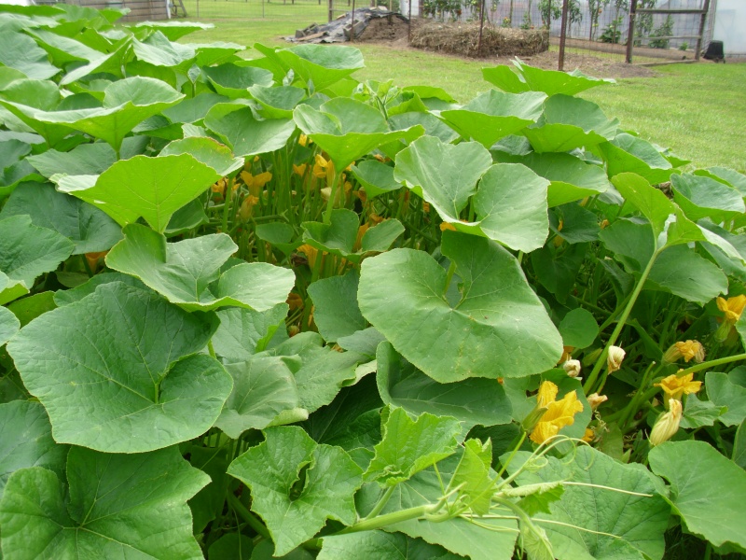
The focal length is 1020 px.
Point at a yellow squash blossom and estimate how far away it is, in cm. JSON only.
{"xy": [554, 412], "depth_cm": 153.7}
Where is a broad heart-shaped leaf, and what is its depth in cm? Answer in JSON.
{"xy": [123, 371], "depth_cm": 133.1}
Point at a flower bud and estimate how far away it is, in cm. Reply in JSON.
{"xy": [667, 424], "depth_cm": 162.3}
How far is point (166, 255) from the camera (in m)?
1.456
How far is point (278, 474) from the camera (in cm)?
131.6
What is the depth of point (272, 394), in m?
1.412
